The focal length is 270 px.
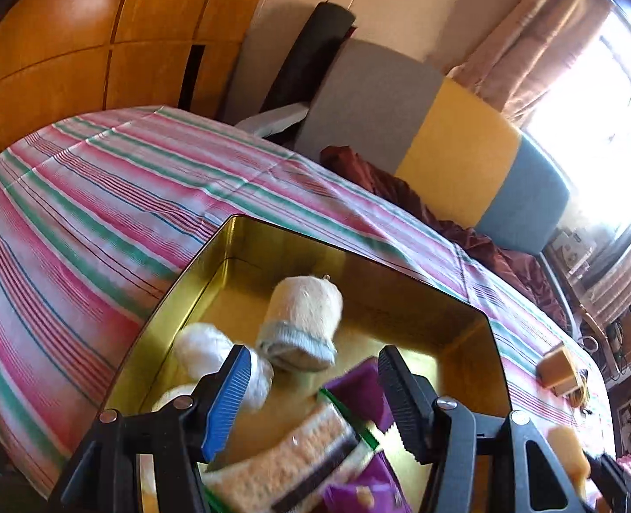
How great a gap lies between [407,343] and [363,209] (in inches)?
8.68

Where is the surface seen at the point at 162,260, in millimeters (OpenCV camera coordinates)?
(-138, 1, 215)

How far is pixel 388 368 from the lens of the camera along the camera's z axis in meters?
0.10

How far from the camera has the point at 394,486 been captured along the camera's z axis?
109 millimetres

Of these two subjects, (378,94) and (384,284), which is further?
(378,94)

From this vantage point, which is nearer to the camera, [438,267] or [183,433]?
[183,433]

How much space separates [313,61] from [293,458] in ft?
3.63

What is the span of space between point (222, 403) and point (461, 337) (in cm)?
26.4

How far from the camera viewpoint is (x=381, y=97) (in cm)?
79.6

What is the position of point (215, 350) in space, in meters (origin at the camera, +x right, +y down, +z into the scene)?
(-0.056, 0.052, 0.136)

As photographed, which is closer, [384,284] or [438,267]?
[384,284]

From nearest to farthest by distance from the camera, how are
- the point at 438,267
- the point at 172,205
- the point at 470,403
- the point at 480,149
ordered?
the point at 470,403, the point at 172,205, the point at 438,267, the point at 480,149

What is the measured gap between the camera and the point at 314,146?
91.8 centimetres

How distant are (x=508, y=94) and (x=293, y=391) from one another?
1.20 meters

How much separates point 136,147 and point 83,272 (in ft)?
0.85

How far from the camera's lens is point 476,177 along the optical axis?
2.713 feet

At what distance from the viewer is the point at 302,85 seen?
2.862 feet

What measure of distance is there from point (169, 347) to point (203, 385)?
102 millimetres

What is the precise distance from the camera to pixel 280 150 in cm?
45.5

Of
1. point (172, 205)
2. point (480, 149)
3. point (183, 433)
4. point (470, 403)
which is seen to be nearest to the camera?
point (183, 433)

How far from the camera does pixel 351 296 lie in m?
0.25

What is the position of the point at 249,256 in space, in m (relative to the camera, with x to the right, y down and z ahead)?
(-0.060, 0.000, 0.239)

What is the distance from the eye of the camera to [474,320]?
240 millimetres
